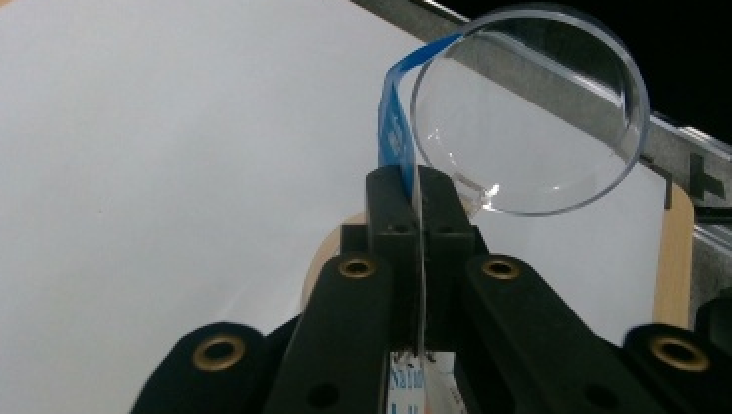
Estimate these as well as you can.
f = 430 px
| lens-to-point at (x=195, y=287) distance (m) | 0.24 |
| estimated depth of the point at (x=164, y=150) (m) | 0.28 |
| the point at (x=160, y=198) → the point at (x=164, y=150) length (m) | 0.03 |
| true distance the point at (x=116, y=168) to the point at (x=195, y=287) (m) | 0.09 |
| the point at (x=98, y=277) z-depth (m) | 0.23 |
| direct distance the point at (x=225, y=249)–the point at (x=98, y=277) (m) | 0.07 |
